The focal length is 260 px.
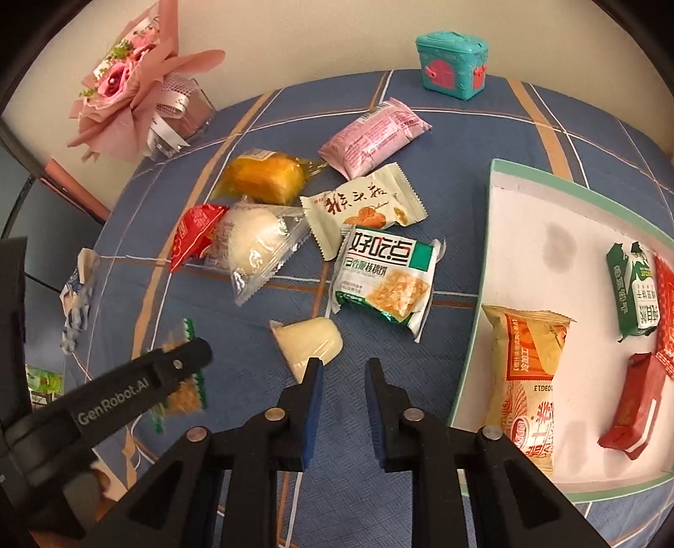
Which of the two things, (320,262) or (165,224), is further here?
(165,224)

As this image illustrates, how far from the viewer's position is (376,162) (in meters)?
0.209

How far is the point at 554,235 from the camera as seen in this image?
0.151m

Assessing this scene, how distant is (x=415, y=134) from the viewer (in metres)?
0.201

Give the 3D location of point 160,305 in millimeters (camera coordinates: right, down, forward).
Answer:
(-202, 9, 240)

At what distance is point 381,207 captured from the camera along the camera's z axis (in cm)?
18.2

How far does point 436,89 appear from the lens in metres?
0.241

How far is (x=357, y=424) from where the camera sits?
152mm

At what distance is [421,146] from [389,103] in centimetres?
5.4

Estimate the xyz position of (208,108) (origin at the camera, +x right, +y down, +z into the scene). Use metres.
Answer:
(-0.279, -0.396, 0.383)

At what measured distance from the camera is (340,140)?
205 mm

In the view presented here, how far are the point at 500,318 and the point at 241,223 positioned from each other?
0.595 ft

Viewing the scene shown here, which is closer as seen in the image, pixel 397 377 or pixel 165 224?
pixel 397 377

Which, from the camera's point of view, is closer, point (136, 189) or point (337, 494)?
point (337, 494)

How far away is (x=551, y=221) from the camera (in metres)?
0.155

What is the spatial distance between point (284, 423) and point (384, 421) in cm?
3.2

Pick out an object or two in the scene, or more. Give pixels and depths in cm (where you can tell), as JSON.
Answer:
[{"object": "pink wrapped bar", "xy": [375, 137], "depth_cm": 19.5}, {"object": "dark red bar", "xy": [632, 413]}, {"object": "orange-yellow pouch", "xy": [527, 380], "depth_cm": 9.8}, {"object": "pale jelly cup", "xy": [308, 342], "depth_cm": 16.3}, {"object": "red packet", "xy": [196, 234], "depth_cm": 19.8}]

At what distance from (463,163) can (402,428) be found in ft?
0.723
